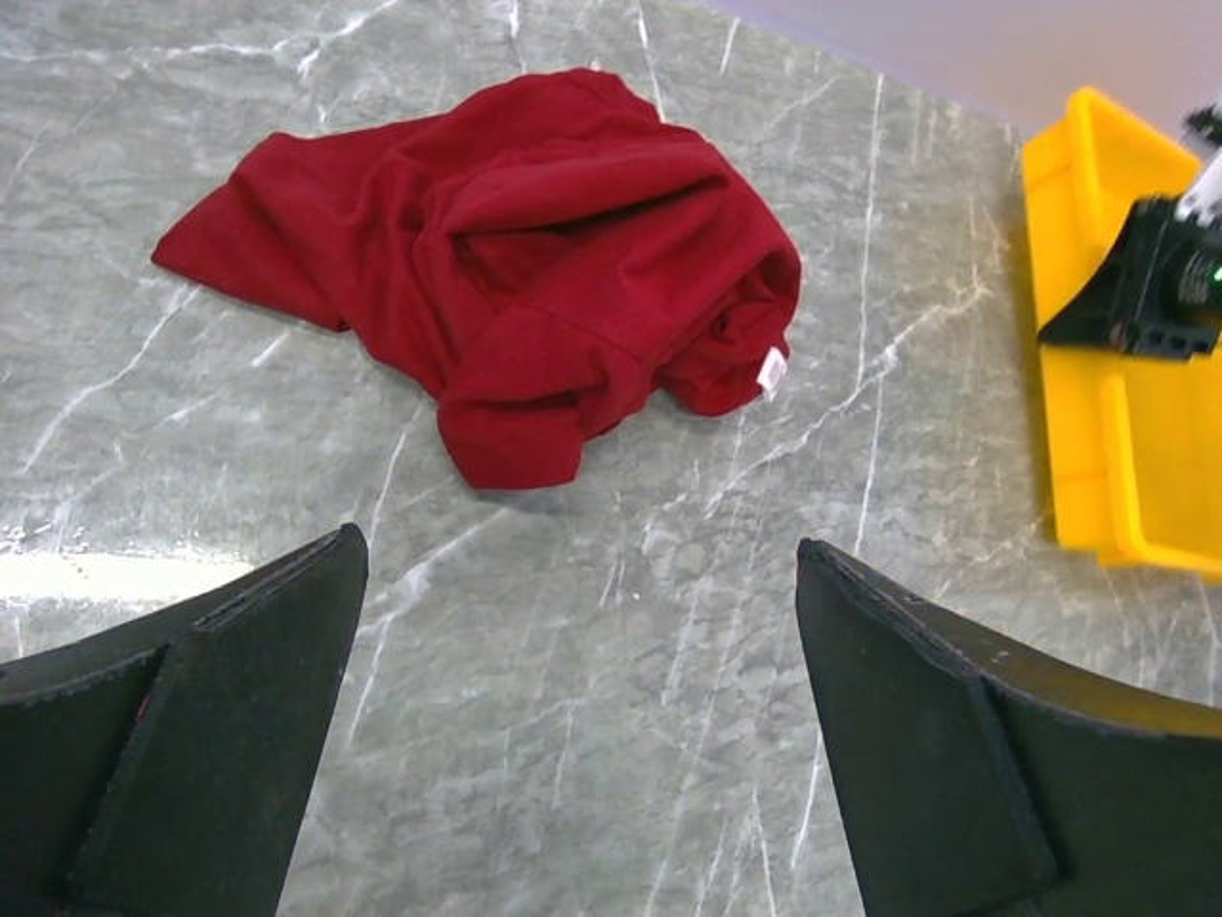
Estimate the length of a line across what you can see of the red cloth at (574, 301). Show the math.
True size ≈ 26.3 cm
Endpoints: (337, 135), (728, 409)
Size in the image = sqrt((728 - 337)^2 + (409 - 135)^2) = 477 px
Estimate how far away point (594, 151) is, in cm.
43.5
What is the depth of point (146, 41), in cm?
38.0
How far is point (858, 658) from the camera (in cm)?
11.2
